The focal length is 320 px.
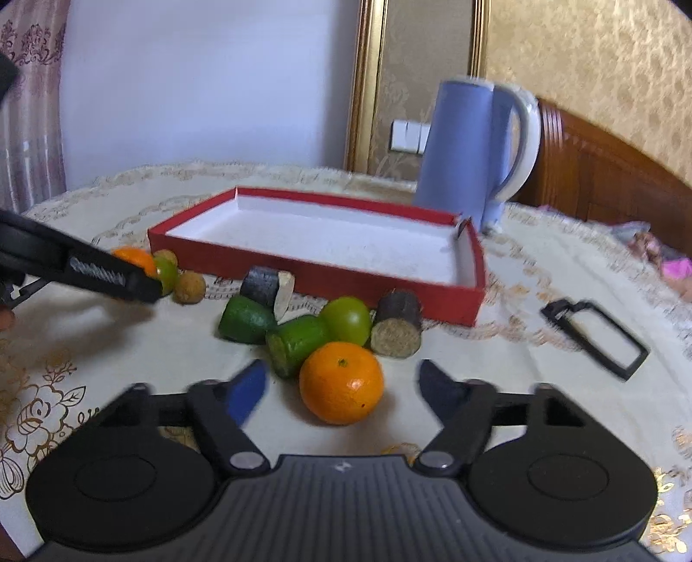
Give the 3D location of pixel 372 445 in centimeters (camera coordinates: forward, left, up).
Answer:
(15.3, -1.6, -8.1)

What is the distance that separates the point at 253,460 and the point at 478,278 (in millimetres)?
258

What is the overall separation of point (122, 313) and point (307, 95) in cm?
96.8

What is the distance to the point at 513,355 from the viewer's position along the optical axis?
0.221m

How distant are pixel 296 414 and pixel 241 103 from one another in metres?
1.079

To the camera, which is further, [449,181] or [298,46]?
[298,46]

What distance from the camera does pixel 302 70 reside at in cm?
88.4

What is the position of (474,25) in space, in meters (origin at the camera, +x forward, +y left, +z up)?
(0.714, -0.423, 0.843)

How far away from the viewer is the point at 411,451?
0.150m

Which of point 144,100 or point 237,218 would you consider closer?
point 237,218

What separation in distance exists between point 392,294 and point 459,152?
0.309m

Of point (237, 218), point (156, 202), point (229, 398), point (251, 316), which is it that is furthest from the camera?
point (156, 202)

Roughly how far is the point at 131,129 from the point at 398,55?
99.1cm

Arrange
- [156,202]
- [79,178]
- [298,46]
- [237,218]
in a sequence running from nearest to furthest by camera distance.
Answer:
[237,218], [156,202], [298,46], [79,178]

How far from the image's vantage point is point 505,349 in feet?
0.742

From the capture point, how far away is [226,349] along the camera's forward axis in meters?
0.204

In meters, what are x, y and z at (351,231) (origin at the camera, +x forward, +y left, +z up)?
(0.394, -0.012, 0.070)

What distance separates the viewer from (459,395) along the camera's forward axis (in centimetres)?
9.0

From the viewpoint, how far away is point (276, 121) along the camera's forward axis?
96.9 cm

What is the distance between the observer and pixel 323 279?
9.93 inches

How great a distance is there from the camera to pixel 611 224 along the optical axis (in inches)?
38.25

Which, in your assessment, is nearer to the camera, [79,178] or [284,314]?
[284,314]

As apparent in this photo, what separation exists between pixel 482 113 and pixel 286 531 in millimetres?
490
